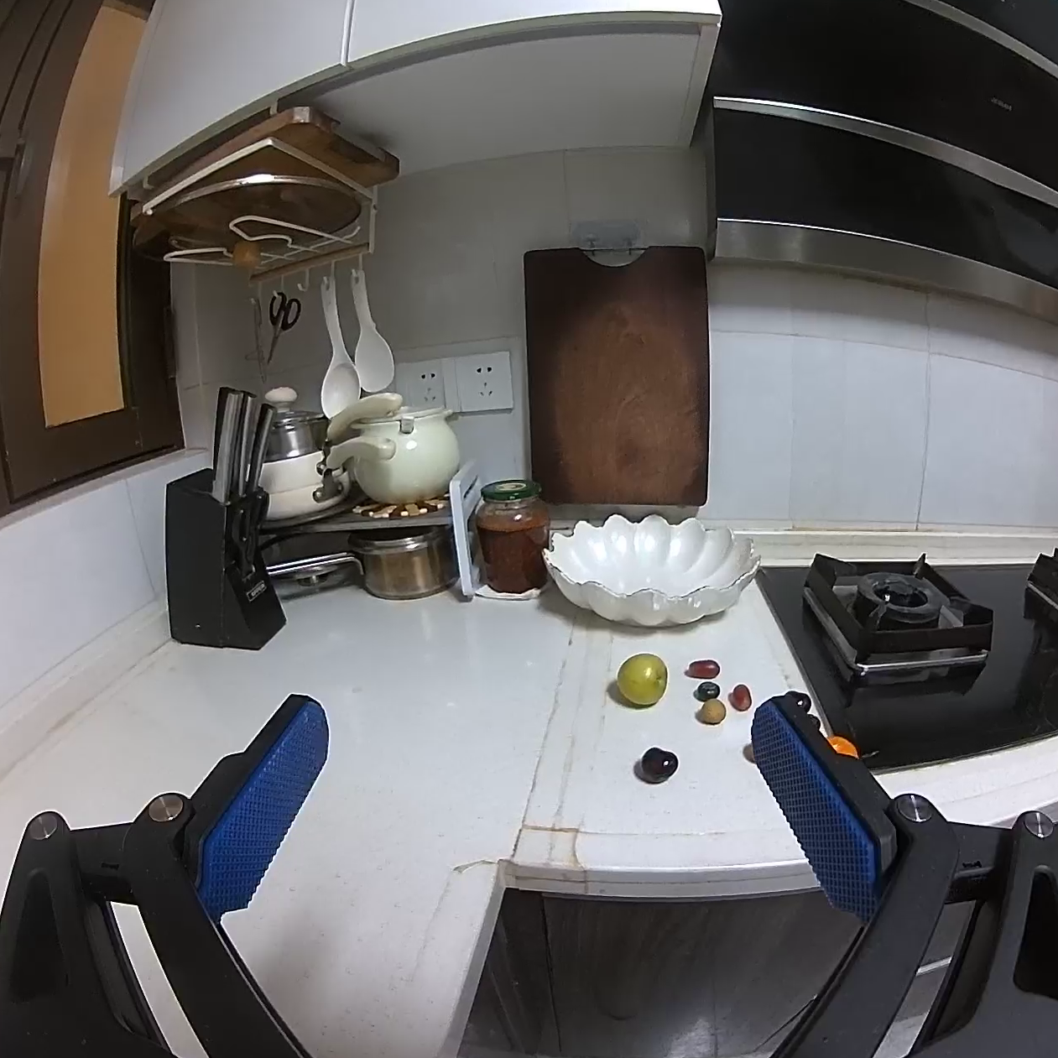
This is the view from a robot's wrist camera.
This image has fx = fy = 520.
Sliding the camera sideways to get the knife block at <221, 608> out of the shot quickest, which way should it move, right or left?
Right

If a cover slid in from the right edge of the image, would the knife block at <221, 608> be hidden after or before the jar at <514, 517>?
After

